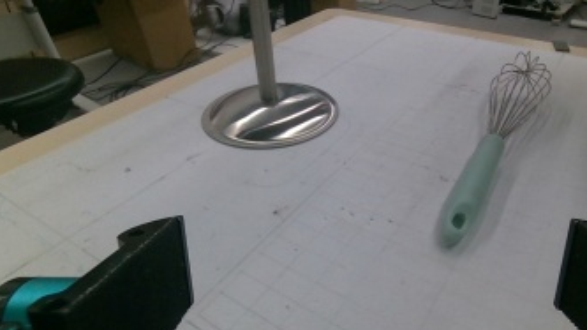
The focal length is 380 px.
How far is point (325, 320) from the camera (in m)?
0.230
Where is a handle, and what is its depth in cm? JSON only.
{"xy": [471, 189], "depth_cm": 28.8}
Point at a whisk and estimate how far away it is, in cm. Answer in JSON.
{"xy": [520, 85], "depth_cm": 47.3}
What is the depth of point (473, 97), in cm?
44.9
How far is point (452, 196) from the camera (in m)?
0.289
